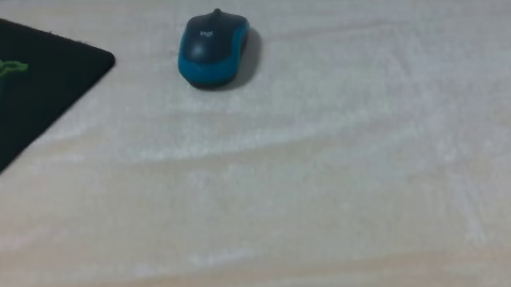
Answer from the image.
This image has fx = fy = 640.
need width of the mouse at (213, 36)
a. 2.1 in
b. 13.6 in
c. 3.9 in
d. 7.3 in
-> a
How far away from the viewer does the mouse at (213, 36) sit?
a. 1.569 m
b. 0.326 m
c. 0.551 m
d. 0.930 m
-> c
